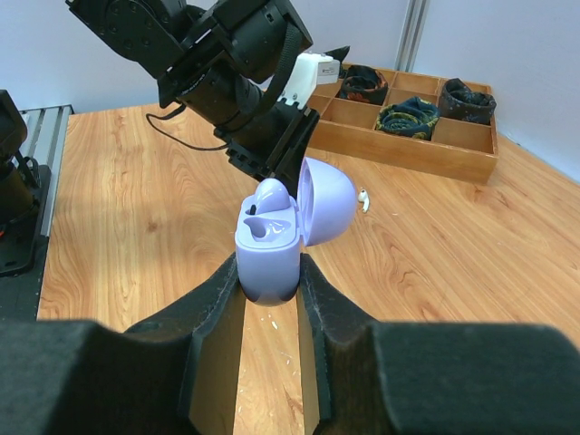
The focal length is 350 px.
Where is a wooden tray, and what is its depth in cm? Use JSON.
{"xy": [459, 151], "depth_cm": 48.4}
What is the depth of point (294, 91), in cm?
37.8
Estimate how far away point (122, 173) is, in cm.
50.4
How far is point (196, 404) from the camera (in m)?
0.064
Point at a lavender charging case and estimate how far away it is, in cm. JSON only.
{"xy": [268, 235], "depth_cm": 11.1}
